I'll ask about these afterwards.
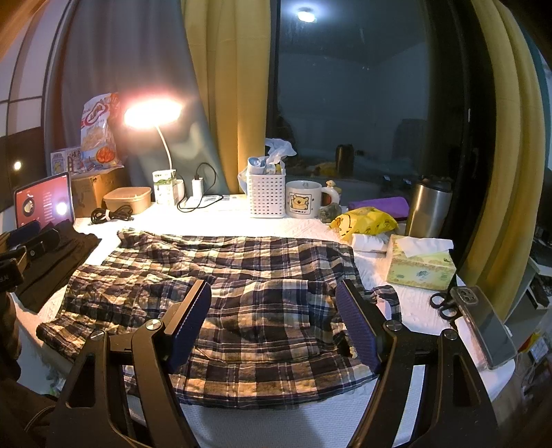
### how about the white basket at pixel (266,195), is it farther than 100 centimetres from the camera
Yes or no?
no

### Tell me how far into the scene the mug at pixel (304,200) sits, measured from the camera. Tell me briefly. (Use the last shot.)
52.7 centimetres.

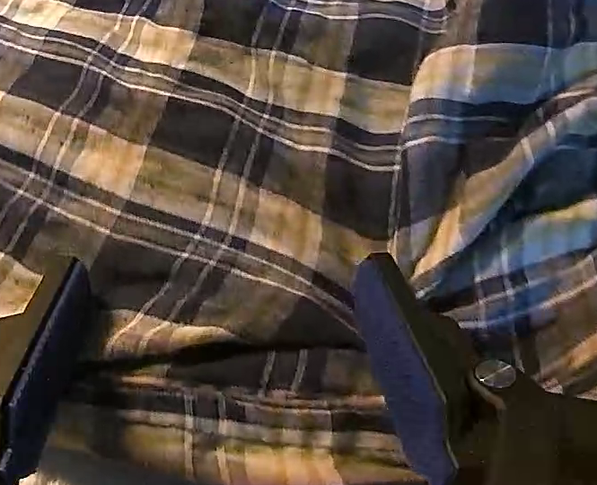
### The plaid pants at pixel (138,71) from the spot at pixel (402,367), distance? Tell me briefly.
Close to 10.5 centimetres.

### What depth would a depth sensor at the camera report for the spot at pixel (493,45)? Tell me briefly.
Depth: 12.5 centimetres.

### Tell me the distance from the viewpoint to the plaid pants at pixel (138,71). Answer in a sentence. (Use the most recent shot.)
I'd estimate 14.3 centimetres.

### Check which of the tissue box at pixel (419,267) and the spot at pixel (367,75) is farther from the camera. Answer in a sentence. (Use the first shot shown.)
My answer is the spot at pixel (367,75).

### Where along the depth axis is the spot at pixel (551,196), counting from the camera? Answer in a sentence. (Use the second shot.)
It's 11.9 centimetres away.

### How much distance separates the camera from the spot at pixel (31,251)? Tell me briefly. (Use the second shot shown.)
Estimated at 11.9 centimetres.

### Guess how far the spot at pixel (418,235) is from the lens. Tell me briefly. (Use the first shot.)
Somewhere near 34.5 centimetres.

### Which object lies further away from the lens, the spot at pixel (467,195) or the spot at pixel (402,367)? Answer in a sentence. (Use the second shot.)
The spot at pixel (467,195) lies farther out.

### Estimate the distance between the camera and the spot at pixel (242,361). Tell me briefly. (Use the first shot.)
Roughly 16.8 centimetres.

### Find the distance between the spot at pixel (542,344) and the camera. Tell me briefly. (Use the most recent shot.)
Estimated at 10.9 centimetres.

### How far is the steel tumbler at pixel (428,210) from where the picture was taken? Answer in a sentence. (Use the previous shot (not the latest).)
The depth is 31.6 centimetres.

